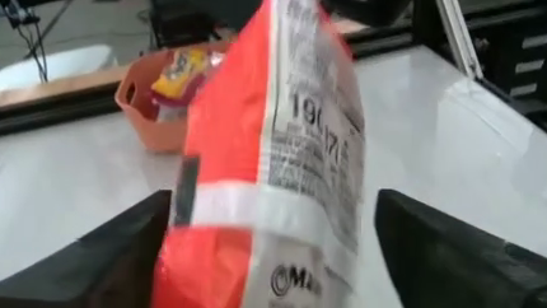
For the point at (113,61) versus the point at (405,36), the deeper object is the point at (113,61).
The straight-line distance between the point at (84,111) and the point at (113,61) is 89.0 cm.
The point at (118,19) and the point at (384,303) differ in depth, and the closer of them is the point at (384,303).
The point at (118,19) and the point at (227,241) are 390.0 cm apart.
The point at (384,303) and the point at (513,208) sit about 15.0 cm from each other.
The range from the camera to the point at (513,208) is 37.0 cm.
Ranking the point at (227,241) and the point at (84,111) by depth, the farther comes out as the point at (84,111).
